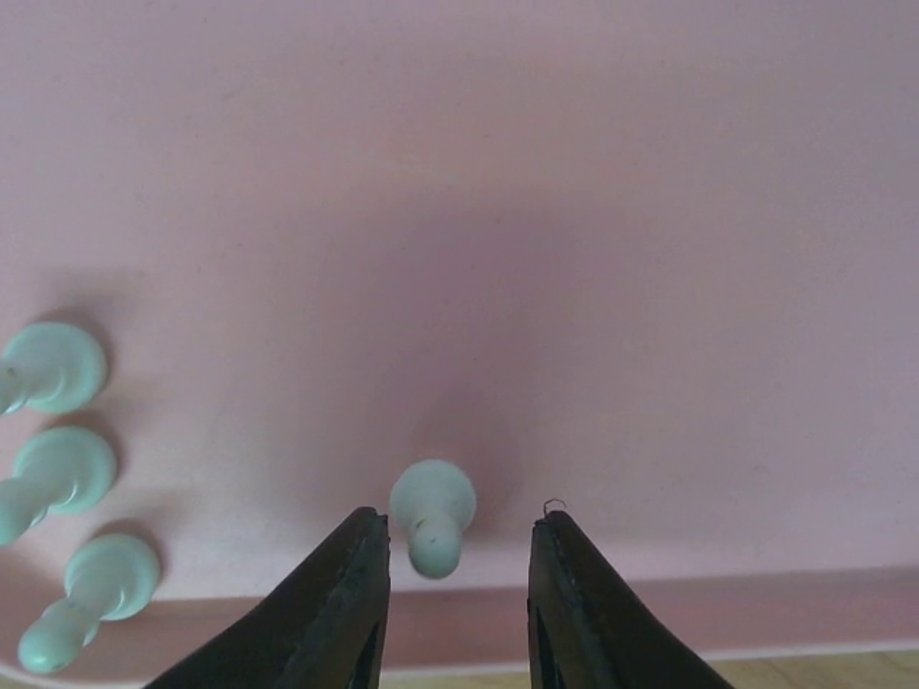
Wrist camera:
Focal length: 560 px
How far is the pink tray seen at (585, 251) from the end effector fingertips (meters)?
0.055

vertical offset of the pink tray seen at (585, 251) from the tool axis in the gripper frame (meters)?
up: 0.043

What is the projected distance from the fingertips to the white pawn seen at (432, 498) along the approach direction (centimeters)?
0.8

